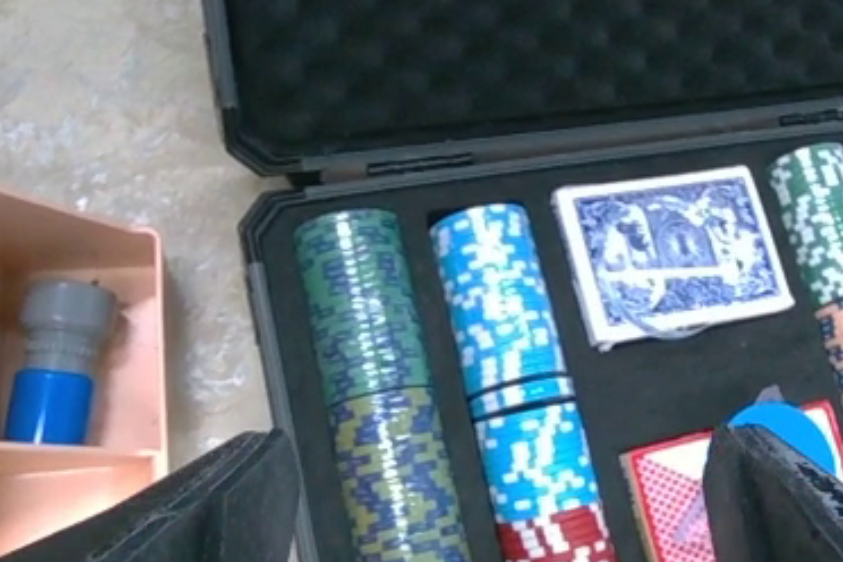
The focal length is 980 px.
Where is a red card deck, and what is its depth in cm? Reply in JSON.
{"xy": [680, 526], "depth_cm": 36.1}
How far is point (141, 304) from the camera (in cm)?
37.7
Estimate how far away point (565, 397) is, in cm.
35.9
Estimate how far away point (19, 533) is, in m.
0.329
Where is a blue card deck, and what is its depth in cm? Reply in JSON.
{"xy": [669, 252], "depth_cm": 39.4}
